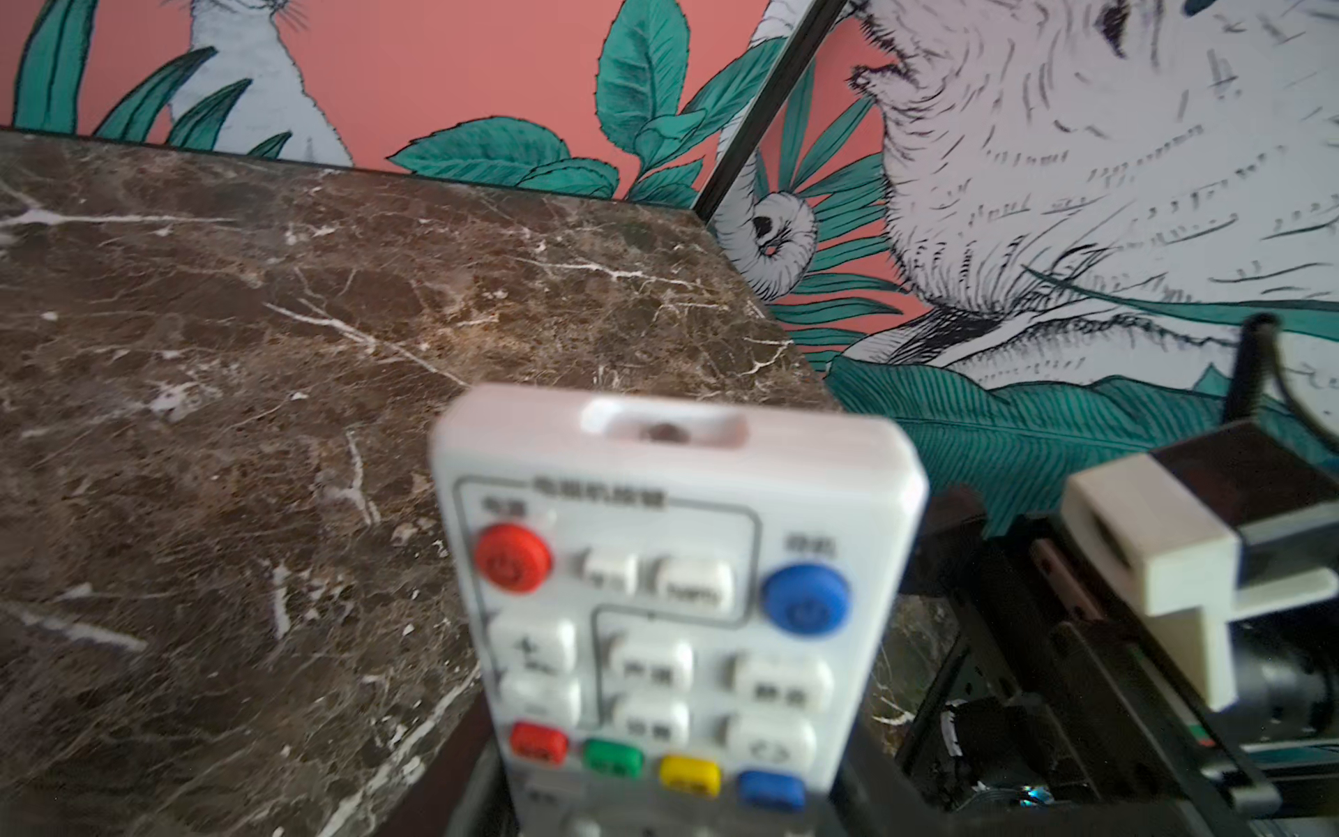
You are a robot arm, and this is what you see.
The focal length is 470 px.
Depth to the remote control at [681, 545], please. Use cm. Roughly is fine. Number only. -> 5
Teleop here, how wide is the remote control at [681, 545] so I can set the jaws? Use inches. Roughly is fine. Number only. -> 2
